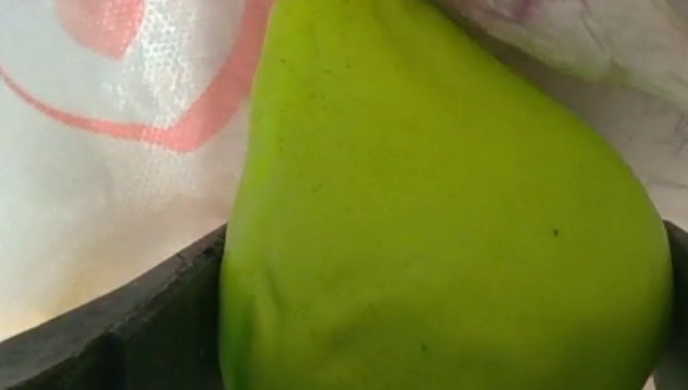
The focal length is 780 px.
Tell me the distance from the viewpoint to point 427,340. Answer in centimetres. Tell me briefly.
In this image, the depth of point 427,340 is roughly 10.2 centimeters.
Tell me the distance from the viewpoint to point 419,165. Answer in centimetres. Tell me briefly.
Looking through the camera, point 419,165 is about 10.7 centimeters away.
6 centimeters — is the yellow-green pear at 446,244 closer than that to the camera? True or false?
false
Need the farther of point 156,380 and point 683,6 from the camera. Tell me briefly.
Checking point 156,380 against point 683,6, the farther from the camera turns out to be point 683,6.
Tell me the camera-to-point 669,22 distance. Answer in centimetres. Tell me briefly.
Point 669,22 appears at a camera distance of 12.1 centimeters.
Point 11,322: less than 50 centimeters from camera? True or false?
true
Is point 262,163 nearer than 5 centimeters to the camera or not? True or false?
false
